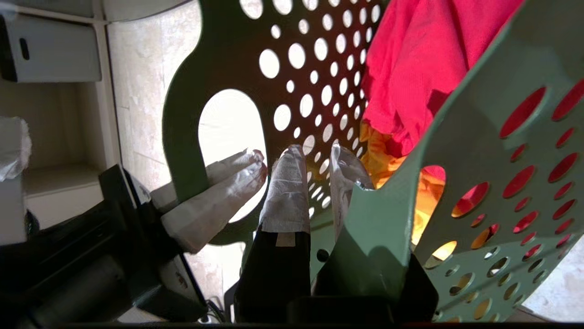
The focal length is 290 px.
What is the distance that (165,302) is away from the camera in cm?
17.0

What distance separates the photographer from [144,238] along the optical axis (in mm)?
187

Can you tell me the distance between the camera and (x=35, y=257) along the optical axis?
176mm

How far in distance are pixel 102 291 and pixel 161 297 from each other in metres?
0.046

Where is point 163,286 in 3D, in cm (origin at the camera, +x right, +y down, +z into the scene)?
(-7.5, 7.0, 16.8)

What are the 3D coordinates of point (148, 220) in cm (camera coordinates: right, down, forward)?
(-10.1, 3.8, 20.2)

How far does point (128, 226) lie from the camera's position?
0.627ft

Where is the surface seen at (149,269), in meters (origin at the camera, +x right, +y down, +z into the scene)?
(-0.085, 0.061, 0.171)

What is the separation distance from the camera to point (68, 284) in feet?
0.579

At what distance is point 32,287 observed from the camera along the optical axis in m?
0.172

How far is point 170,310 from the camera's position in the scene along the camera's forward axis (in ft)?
0.574

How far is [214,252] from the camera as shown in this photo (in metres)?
1.161

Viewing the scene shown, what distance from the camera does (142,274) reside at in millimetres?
170
